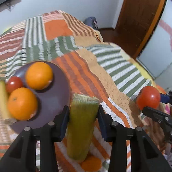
the spot at 38,101–the small tomato located at 14,84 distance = 7.1 centimetres.
shallower of the purple plate located at 57,94 and the striped patchwork bedspread located at 110,62 = The purple plate.
depth at the small tomato located at 14,84 = 13.5 centimetres.
depth at the spot at 119,104 = 16.8 centimetres.
the spot at 77,156 distance from lens = 10.1 centimetres.
